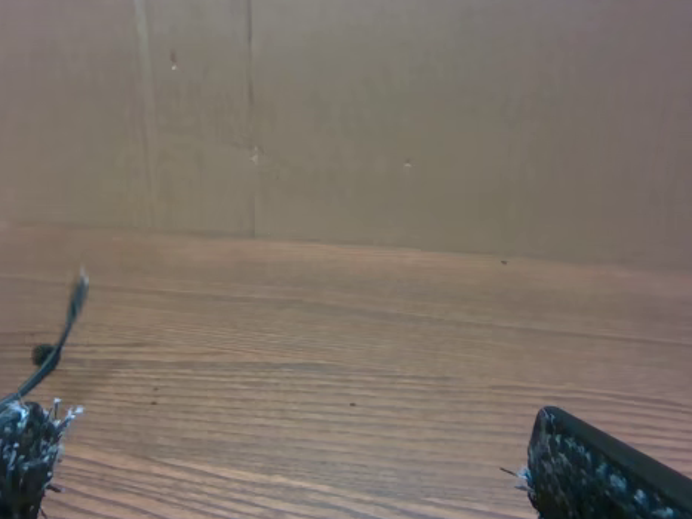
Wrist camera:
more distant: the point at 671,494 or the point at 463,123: The point at 463,123.
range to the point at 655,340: 47 centimetres.
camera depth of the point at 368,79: 56 centimetres.
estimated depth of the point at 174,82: 58 centimetres.
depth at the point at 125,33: 56 centimetres.
